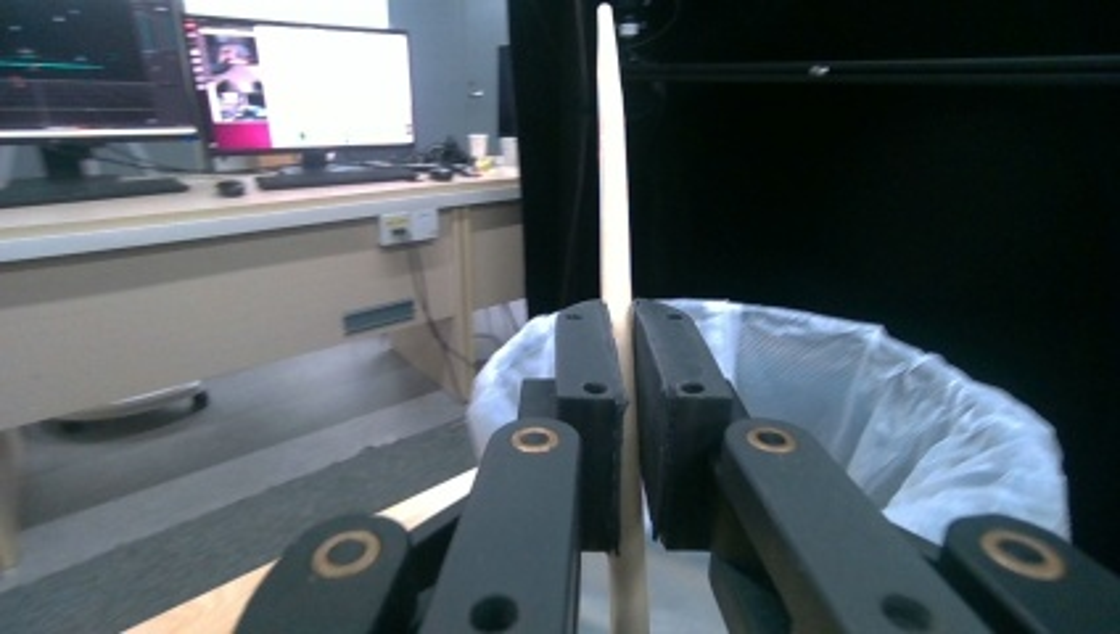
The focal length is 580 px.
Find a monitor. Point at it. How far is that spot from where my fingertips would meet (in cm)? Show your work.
Where the fingertips would meet: pixel (609, 355), depth ≈ 11.4 cm
Monitor: pixel (302, 85), depth ≈ 165.4 cm
Forward = object depth - fingertip depth = 165.4 - 11.4 = 154.0 cm
Right of the fingertips ≈ -76.0 cm
Down from the fingertips ≈ -67.9 cm
Straight-line distance = √(forward² + right² + down²) = √(154.0² + (-76.0)² + (-67.9)²) = 184.7 cm
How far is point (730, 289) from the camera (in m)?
1.42
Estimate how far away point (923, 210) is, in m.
1.04
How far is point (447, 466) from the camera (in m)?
1.60
